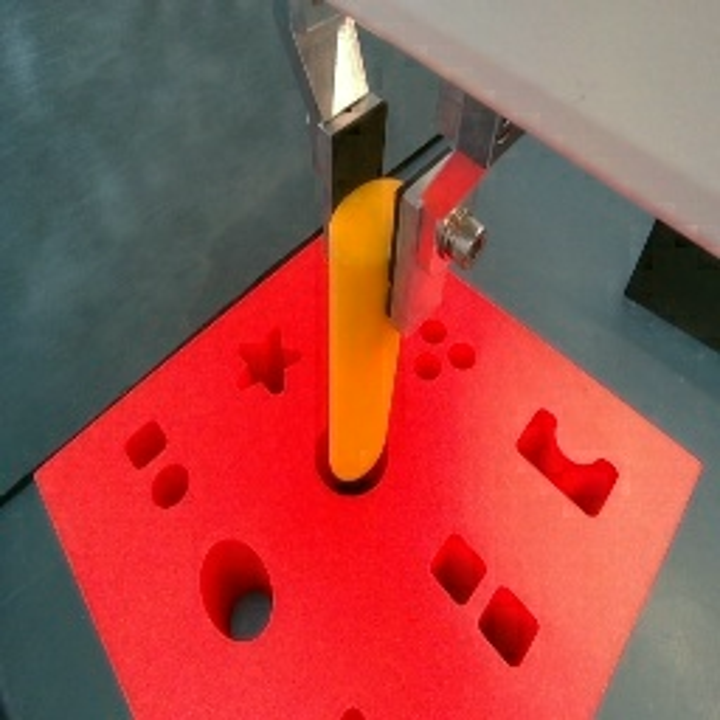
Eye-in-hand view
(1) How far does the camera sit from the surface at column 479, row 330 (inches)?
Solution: 9.8
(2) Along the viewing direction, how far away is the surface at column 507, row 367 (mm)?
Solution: 235
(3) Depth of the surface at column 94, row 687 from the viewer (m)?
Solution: 0.213
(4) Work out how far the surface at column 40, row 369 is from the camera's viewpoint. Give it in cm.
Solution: 27.3
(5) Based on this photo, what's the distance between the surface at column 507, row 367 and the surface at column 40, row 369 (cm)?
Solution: 28.1
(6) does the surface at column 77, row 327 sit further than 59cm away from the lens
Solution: nope
